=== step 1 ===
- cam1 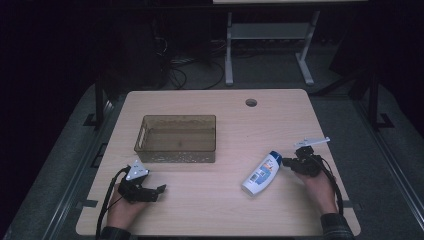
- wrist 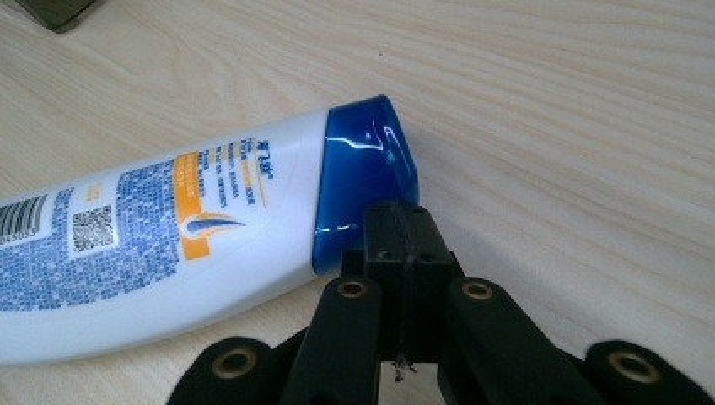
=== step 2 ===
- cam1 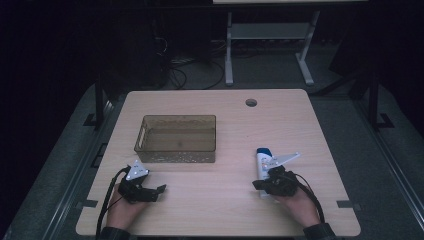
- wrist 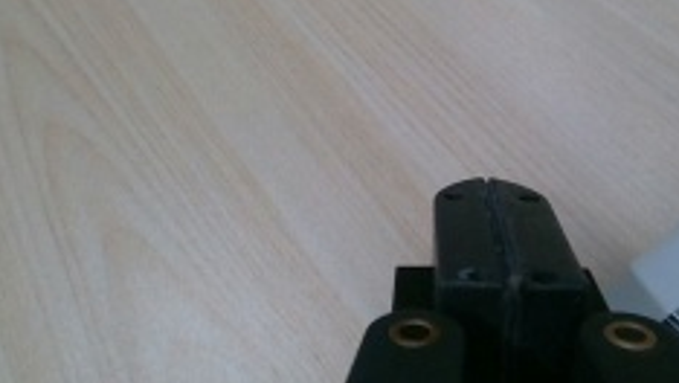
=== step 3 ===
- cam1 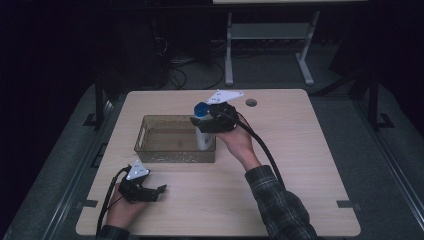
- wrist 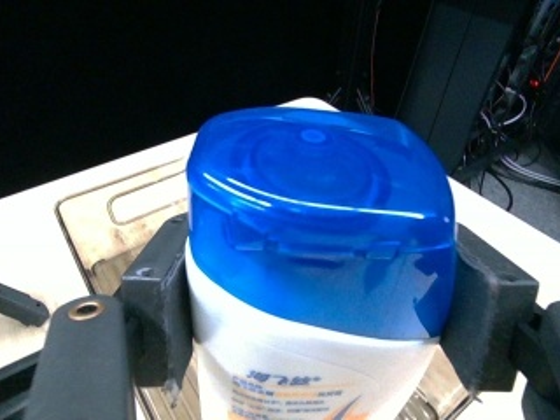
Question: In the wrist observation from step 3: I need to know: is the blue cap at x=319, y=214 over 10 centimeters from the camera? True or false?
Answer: False

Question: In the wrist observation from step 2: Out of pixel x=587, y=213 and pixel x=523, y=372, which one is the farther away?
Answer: My answer is pixel x=587, y=213.

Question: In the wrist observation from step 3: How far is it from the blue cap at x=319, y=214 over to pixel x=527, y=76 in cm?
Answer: Just about 167.8 centimeters.

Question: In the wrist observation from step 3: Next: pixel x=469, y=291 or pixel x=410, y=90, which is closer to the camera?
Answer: Pixel x=469, y=291 is the nearer one.

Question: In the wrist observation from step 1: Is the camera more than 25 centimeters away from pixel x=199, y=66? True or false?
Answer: False

